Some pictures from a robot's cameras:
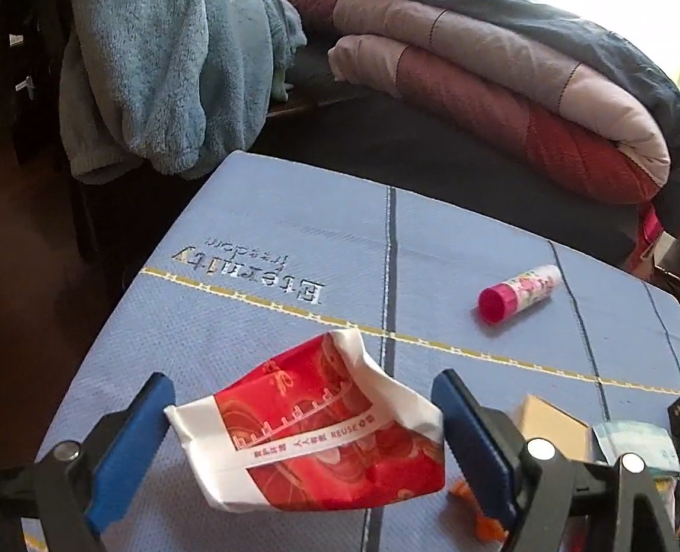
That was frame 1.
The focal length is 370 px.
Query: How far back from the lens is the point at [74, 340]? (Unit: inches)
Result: 26.3 inches
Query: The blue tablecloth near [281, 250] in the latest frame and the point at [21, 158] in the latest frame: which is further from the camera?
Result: The point at [21, 158] in the latest frame
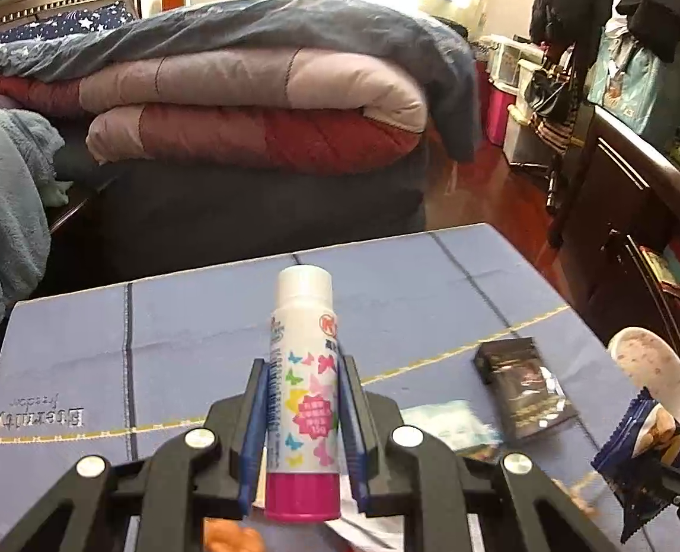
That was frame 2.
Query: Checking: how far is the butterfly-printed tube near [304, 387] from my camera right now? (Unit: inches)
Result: 4.1 inches
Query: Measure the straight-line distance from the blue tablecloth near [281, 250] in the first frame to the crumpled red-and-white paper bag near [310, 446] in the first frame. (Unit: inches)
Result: 5.7 inches
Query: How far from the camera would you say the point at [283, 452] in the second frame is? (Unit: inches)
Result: 3.8 inches
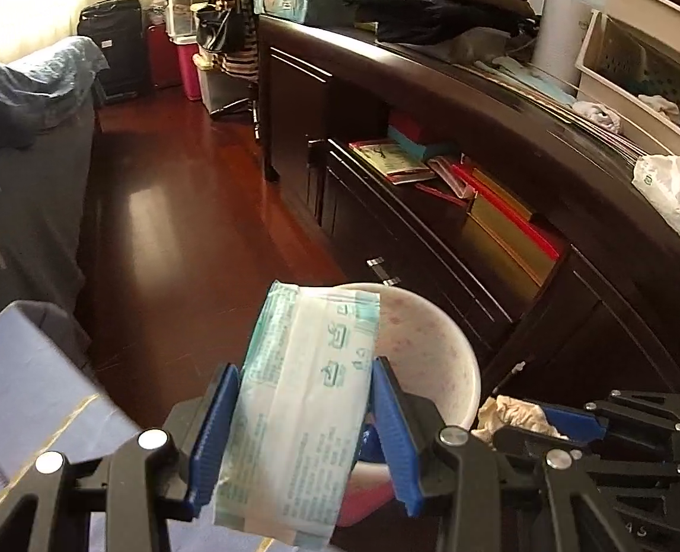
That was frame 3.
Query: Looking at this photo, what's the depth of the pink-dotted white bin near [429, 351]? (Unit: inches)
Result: 17.1 inches
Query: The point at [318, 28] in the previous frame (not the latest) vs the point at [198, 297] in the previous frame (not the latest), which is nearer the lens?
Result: The point at [198, 297] in the previous frame (not the latest)
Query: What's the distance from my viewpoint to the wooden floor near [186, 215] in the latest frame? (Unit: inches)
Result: 45.7 inches
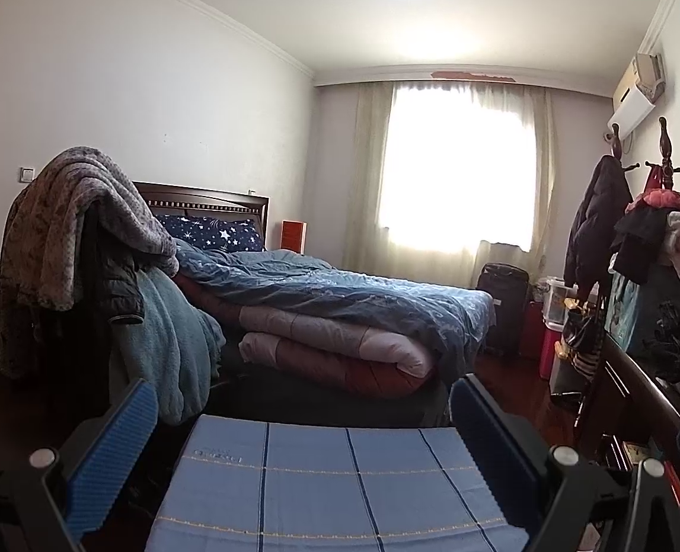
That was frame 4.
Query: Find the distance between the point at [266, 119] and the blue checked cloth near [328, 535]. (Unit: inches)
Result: 133.8 inches
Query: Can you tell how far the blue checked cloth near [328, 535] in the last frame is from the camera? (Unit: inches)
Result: 16.5 inches
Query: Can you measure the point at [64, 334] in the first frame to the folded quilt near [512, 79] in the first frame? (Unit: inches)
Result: 39.6 inches
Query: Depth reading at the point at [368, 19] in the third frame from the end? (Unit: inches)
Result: 15.1 inches
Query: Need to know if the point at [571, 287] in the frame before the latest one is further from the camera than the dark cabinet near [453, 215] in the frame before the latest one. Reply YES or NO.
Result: NO
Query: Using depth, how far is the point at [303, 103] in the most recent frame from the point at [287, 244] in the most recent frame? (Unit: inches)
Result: 62.4 inches
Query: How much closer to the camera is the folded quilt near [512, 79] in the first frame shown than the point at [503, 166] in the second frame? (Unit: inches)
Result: 60.7 inches
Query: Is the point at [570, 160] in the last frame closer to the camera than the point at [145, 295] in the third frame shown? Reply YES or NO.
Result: NO
